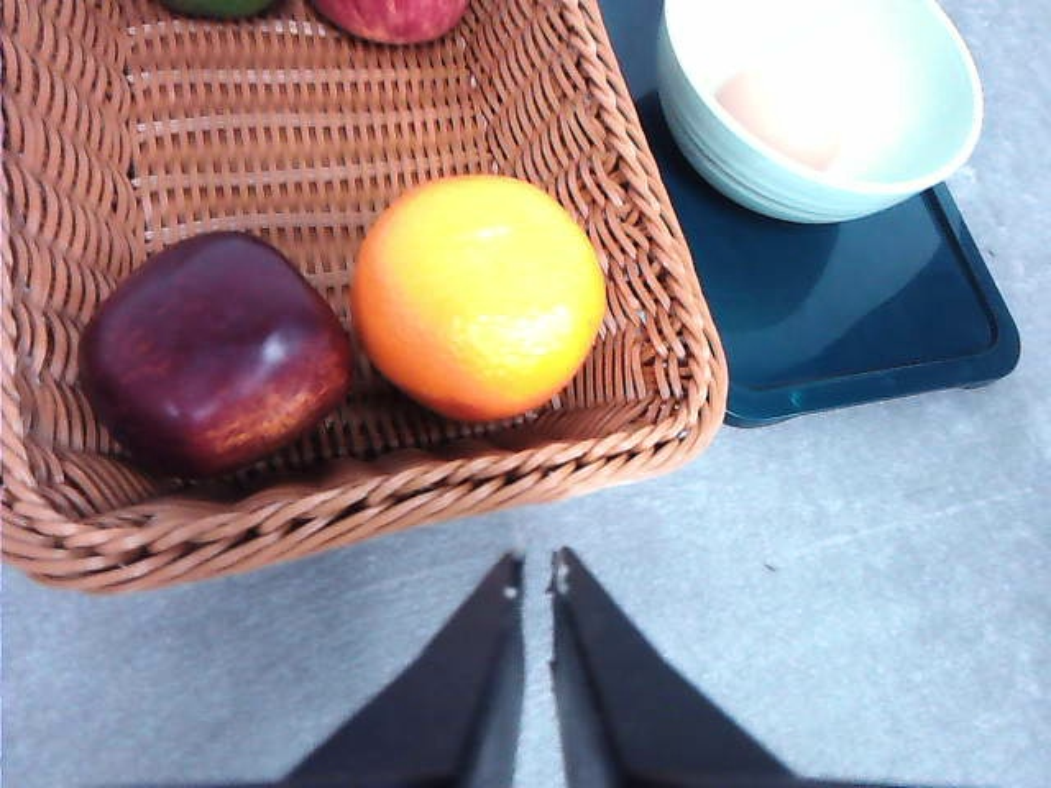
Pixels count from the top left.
Question: Which of the basket near (158,127) and the dark purple fruit near (217,357) is at the greater distance from the camera?
Answer: the basket

Question: Measure the width of the dark purple fruit near (217,357) from the image.
Answer: 61 mm

Question: Looking at the orange fruit near (480,286), how wide is it?
Answer: 73 mm

Question: Find the depth of the orange fruit near (480,286).
Answer: 207 mm

Question: In the actual world, the dark purple fruit near (217,357) is how far from the orange fruit near (480,286)?
Answer: 70 mm

